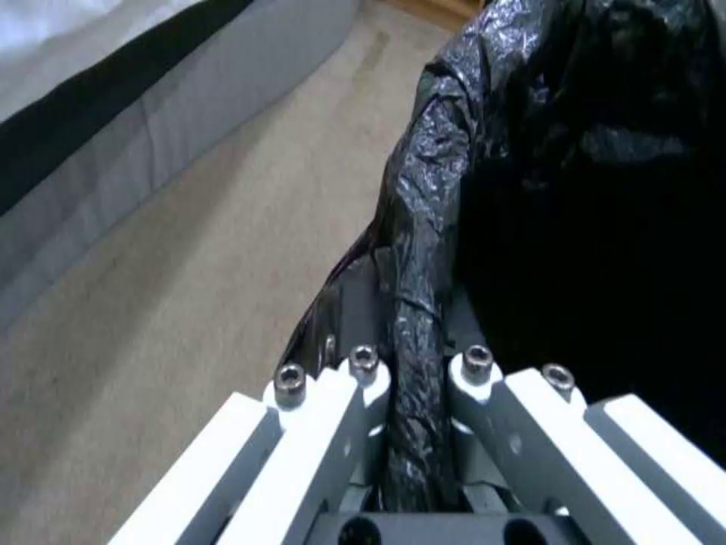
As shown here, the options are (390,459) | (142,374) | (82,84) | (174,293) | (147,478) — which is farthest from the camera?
(174,293)

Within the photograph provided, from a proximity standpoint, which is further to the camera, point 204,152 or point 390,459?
point 204,152

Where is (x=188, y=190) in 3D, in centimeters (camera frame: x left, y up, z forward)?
(32.4, 11.3, 67.9)

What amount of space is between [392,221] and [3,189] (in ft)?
1.362

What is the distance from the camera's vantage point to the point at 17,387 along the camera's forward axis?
44.4cm

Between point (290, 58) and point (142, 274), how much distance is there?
0.520m

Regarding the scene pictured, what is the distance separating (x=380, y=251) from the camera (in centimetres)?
12.2

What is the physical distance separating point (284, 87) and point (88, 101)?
54.5 centimetres

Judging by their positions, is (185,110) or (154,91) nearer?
(154,91)

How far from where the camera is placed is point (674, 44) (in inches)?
5.65

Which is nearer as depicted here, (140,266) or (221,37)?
(140,266)

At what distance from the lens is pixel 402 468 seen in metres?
0.088

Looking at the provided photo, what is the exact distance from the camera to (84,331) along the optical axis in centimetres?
49.9

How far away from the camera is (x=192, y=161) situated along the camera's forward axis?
0.710m

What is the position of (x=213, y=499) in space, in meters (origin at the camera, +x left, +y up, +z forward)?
(0.027, -0.031, 0.066)

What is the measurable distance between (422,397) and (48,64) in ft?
1.286

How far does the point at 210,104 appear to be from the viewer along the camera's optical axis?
2.267ft

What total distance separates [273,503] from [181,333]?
53.0 centimetres

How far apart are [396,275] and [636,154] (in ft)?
0.455

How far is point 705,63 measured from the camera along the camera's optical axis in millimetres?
144

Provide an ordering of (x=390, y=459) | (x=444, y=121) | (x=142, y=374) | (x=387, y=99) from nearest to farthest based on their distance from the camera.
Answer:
(x=390, y=459) → (x=444, y=121) → (x=142, y=374) → (x=387, y=99)

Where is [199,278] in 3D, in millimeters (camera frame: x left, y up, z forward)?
(262, -7, 584)

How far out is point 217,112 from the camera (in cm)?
71.9
